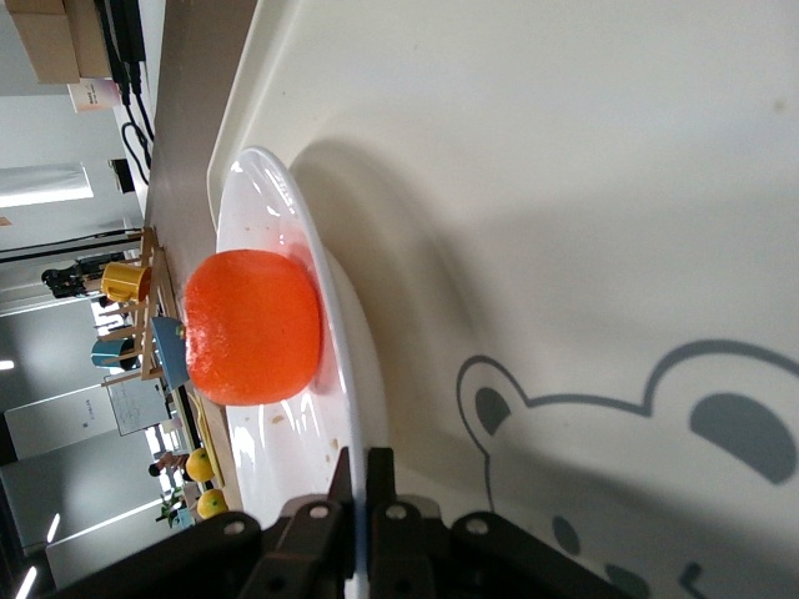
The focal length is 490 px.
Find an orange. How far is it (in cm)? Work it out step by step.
Location: (254, 315)
Opposite edges: (251, 249), (255, 403)
Size in pixels = √((255 − 251)² + (403 − 249)²) = 154 px
Actual size ≈ 6.9 cm
Depth = focal length × actual size ÷ size in pixels = 490 × 6.9 ÷ 154 = 22.0 cm
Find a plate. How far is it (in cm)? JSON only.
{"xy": [287, 442], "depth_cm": 28.6}
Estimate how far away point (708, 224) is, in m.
0.08
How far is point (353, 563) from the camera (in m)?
0.13
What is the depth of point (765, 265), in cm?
7.6
